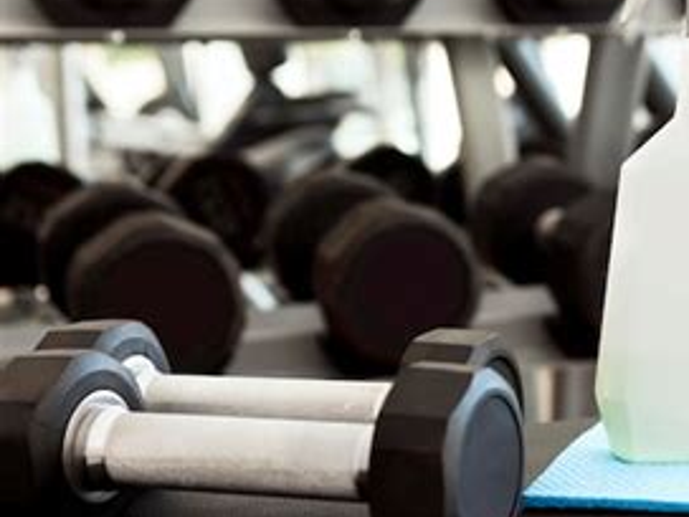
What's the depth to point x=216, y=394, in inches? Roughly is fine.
Approximately 45 in.
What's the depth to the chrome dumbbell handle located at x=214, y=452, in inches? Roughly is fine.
Approximately 42 in.
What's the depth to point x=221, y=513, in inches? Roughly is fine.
Approximately 45 in.
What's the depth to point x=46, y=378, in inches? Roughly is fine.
Approximately 43 in.
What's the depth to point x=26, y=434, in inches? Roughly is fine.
Approximately 42 in.
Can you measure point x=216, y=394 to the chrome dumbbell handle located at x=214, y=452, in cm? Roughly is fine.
Approximately 9 cm.
